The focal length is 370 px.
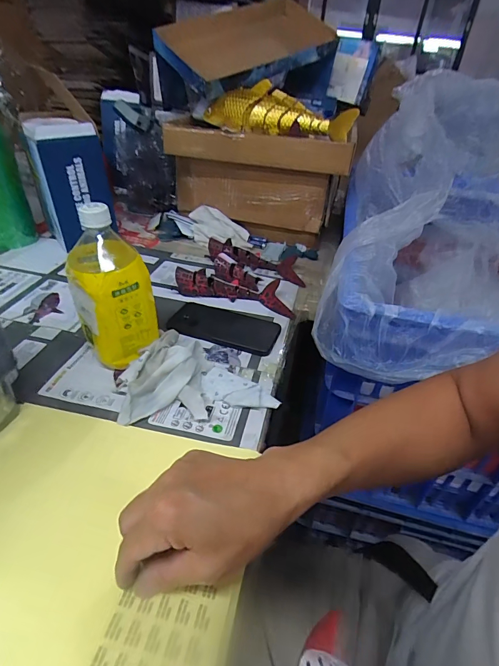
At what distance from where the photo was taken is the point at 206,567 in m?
0.255

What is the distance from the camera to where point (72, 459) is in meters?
0.381

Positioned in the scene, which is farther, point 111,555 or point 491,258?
point 491,258

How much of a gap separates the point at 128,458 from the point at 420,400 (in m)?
0.299

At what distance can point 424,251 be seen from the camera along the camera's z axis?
116.0 centimetres

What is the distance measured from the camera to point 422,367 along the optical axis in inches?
18.11

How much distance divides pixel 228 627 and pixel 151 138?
90.0 centimetres

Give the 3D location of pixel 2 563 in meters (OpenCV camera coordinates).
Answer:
(-0.201, 0.186, 0.299)

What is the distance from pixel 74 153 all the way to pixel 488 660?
0.802 meters

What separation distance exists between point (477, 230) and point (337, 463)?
1.041 meters

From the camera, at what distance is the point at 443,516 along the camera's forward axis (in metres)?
0.691

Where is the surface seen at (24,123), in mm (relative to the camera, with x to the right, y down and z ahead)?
(-413, -384, 676)

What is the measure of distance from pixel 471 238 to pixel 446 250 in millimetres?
68

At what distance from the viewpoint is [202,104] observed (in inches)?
29.66

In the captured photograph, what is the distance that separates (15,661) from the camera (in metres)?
0.249

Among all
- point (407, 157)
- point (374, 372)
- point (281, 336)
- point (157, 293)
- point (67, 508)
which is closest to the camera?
point (67, 508)

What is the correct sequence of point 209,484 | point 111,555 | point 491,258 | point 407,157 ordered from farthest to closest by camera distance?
1. point 491,258
2. point 407,157
3. point 111,555
4. point 209,484

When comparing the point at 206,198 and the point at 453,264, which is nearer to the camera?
the point at 206,198

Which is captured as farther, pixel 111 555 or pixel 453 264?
pixel 453 264

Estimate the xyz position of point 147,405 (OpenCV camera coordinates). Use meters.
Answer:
(-0.119, 0.085, 0.431)

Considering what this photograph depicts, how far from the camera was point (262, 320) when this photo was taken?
1.948 ft

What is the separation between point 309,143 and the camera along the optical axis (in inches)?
26.28

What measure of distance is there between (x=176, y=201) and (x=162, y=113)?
26.7 centimetres
